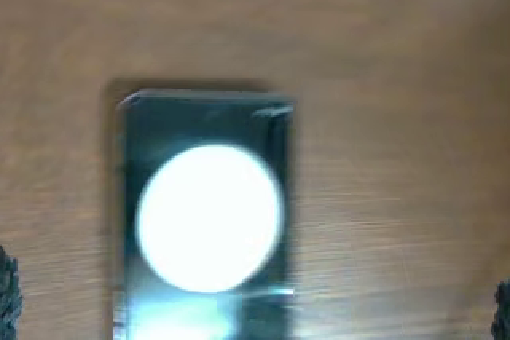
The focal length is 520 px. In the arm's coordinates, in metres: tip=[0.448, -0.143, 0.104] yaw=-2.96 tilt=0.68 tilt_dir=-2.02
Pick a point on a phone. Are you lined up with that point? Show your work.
Phone: at (201, 300)
Spot straight below the gripper: (140, 223)
Gap right in the image ≈ 0.024 m
Gap up in the image ≈ -0.030 m
Image right, in the arm's axes = (cos(yaw), sin(yaw)) = (cos(-2.96), sin(-2.96)) = (-0.984, -0.181)
Image up, in the arm's axes = (-sin(yaw), cos(yaw)) = (0.181, -0.984)
Move = gap right × image right + gap up × image up = 0.024 × (-0.984, -0.181) + (-0.030) × (0.181, -0.984) = (-0.029, 0.025) m
New position = tip + move = (0.448, -0.143) + (-0.029, 0.025) = (0.419, -0.118) m
Distance to move = √((-0.029)² + 0.025²) = 0.038 m
Lined up (within 0.02 m)? 0.038 ≥ 0.02, so no
